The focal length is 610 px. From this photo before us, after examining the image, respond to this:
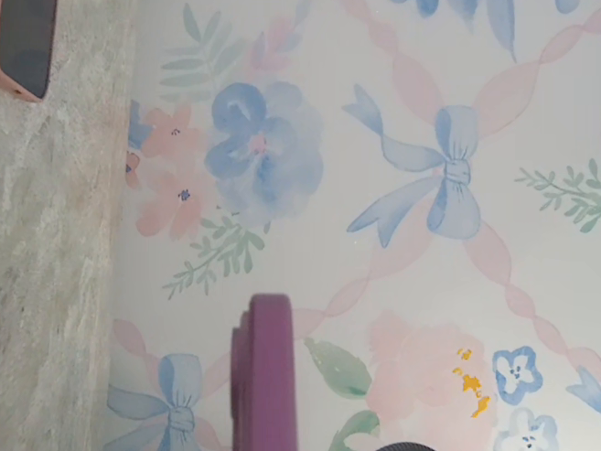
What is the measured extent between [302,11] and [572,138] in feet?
1.11

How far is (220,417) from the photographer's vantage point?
0.70 meters

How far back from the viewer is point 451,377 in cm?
71.4

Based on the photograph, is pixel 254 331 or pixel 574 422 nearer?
pixel 254 331

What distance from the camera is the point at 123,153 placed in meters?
0.59

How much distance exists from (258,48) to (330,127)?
4.63 inches

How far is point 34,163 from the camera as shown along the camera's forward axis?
34.6cm

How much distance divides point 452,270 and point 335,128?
20.2cm

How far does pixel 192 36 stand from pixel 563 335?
0.53 m

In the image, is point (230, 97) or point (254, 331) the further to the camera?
point (230, 97)

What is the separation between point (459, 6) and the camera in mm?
713

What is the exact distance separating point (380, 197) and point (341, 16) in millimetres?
197

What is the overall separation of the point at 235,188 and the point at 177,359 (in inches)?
7.62

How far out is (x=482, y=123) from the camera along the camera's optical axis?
0.72m

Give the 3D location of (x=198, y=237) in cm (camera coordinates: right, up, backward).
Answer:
(-11.8, -1.3, -69.3)

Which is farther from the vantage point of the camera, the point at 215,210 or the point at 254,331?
the point at 215,210

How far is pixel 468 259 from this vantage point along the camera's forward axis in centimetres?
71.6

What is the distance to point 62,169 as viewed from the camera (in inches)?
15.79

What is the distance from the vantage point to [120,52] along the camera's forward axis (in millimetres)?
541

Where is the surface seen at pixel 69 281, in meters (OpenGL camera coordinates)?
(-0.170, -0.038, -0.436)

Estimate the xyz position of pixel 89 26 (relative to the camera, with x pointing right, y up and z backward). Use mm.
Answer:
(-154, 133, -433)
